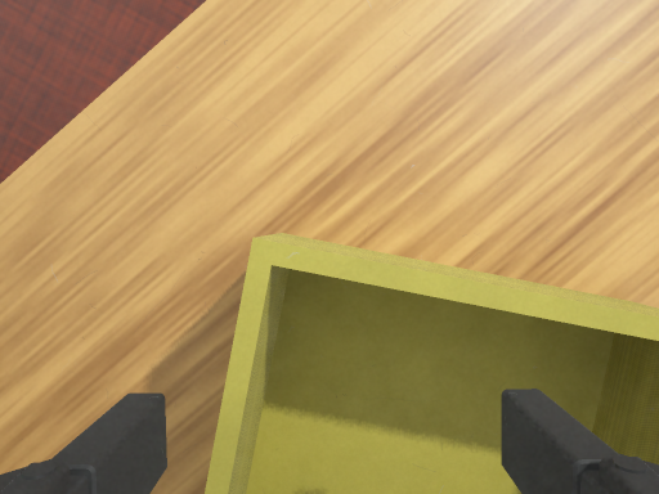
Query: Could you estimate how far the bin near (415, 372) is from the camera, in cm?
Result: I'd estimate 19.1 centimetres.
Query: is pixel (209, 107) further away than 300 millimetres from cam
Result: Nope.
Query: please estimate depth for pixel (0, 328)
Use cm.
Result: It's roughly 19.5 centimetres from the lens.
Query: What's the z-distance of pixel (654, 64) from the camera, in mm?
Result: 188 millimetres or so.
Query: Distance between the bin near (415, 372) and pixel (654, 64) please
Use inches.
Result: About 5.9 inches, straight-line.
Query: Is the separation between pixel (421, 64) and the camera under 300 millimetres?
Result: Yep.
